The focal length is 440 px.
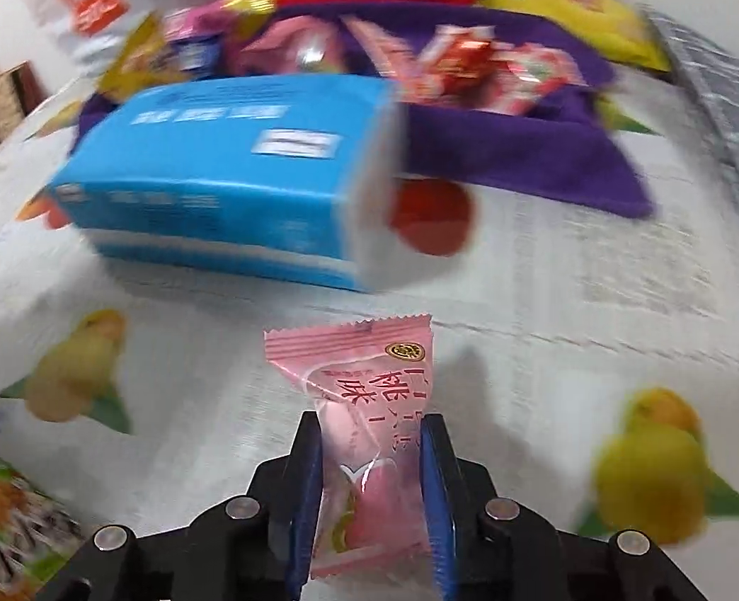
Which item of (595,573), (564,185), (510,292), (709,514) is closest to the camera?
(595,573)

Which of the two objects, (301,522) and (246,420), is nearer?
(301,522)

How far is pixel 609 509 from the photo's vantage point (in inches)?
4.60

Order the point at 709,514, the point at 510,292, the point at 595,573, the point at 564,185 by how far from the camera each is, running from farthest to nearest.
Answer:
the point at 564,185, the point at 510,292, the point at 709,514, the point at 595,573

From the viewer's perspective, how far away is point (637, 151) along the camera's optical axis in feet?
0.739

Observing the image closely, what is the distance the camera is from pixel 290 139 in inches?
5.86

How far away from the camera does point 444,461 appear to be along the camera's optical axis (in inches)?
3.63

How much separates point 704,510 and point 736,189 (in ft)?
0.674

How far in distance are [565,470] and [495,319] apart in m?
0.064

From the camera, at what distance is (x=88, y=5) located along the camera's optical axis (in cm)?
32.6

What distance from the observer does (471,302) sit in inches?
6.76

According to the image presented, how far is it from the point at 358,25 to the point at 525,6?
0.536ft

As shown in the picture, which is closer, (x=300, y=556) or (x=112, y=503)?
(x=300, y=556)

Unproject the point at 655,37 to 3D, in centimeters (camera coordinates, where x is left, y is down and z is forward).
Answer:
(-25.3, -23.7, 27.3)

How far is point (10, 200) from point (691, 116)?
1.865 feet

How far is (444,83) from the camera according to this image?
22.8 cm

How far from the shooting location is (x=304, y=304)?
0.177 meters

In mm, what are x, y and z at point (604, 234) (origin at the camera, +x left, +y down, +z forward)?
(-114, -33, 188)

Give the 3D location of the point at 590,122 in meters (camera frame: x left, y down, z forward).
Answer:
(-0.112, -0.091, 0.189)

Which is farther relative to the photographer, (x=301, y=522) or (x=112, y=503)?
(x=112, y=503)

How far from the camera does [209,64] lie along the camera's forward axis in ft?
0.877

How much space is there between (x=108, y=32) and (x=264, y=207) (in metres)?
0.426

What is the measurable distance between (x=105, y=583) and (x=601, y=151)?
0.796 ft
